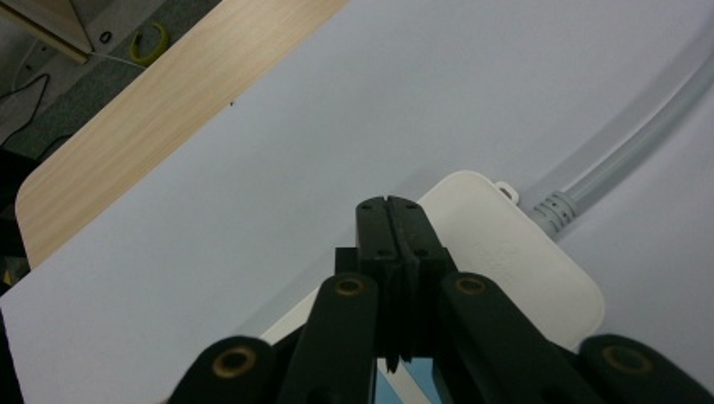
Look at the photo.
Q: For the point at (669, 219) and the point at (29, 236), which is farther from the camera?
A: the point at (29, 236)
Q: Tell me how far it is between the point at (684, 281) and the power strip @ (514, 253). Answer in cm.
A: 6.9 cm
Q: The point at (29, 236) is how far from the point at (290, 83) in cm?
A: 23.3 cm
Q: How far would I have to move to get from the point at (9, 145) to the point at (669, 219) in a straight line in cm?
A: 199.9 cm
Q: How far away does the power strip @ (514, 253) sit from the point where this was shot in cm?
A: 12.7 cm
